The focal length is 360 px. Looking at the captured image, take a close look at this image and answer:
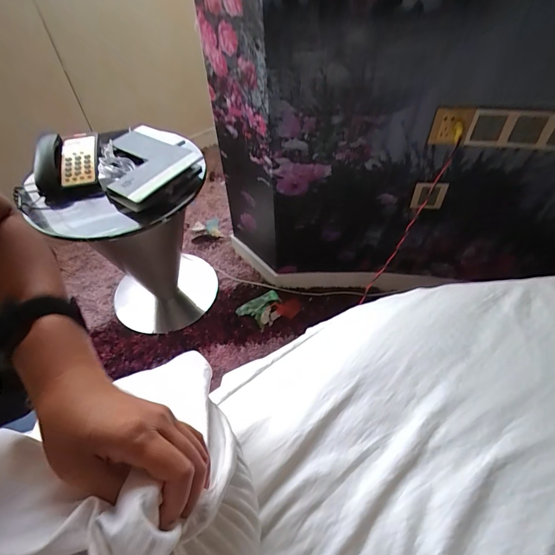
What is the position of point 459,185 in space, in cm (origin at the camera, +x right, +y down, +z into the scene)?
(50.5, -25.4, 102.7)

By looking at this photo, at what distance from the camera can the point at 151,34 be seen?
1.164 meters

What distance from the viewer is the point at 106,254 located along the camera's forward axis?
1.062m

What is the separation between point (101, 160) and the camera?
902mm

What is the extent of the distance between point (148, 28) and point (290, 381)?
1.165m

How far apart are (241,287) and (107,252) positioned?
490 mm

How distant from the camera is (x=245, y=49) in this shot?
2.526ft

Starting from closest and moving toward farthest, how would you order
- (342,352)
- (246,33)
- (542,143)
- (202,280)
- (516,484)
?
(516,484), (342,352), (246,33), (542,143), (202,280)

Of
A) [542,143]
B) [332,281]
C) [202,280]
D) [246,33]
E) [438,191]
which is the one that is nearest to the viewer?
[246,33]

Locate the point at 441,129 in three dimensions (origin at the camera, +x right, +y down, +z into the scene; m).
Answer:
(0.405, -0.365, 0.922)

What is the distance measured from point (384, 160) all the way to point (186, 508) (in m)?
0.929

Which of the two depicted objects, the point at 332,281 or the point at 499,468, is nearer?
the point at 499,468

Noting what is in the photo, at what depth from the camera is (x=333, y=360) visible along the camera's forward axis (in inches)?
24.61

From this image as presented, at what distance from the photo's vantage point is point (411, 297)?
0.738 meters

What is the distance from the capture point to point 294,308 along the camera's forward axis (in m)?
1.283

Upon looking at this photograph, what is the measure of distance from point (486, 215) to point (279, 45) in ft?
2.434

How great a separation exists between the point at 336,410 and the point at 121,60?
1.344m

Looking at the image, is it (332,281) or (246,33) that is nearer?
(246,33)

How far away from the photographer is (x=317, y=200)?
1058mm

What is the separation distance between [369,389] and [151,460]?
1.397 ft

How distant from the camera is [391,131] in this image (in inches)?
35.05

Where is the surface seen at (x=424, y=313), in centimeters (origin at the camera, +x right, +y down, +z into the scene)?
(27.2, 6.8, 67.6)

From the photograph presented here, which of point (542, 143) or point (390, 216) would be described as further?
point (390, 216)
